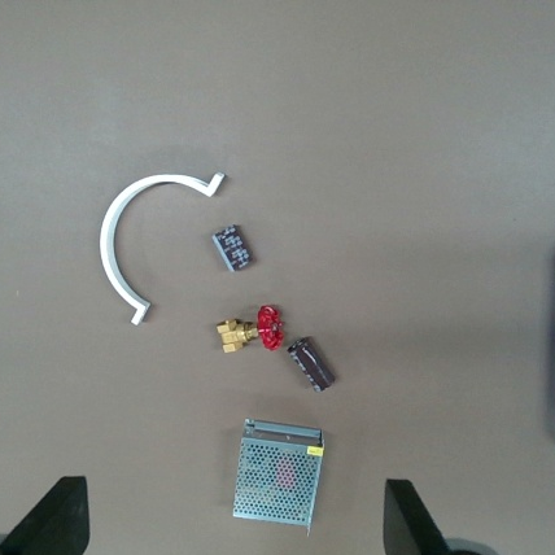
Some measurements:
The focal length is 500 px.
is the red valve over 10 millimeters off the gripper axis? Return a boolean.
true
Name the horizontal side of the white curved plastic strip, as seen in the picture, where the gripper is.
right
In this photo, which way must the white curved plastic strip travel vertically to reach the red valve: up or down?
down
